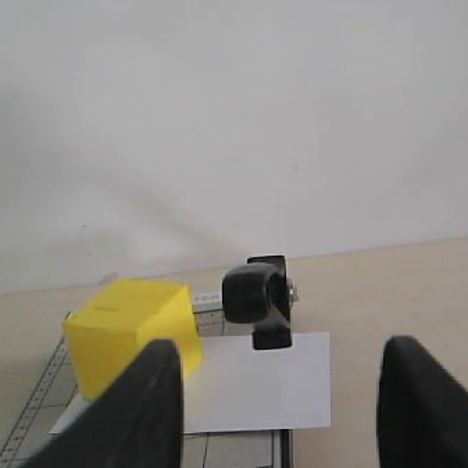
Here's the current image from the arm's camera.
The gripper backs away from the paper near (245, 388) by moving to the right.
To line the yellow cube near (134, 314) up with the gripper, the robot's other arm would have to move it in this image to the right.
The answer for where the yellow cube near (134, 314) is vertically in the image relative to the paper near (245, 388) is up.
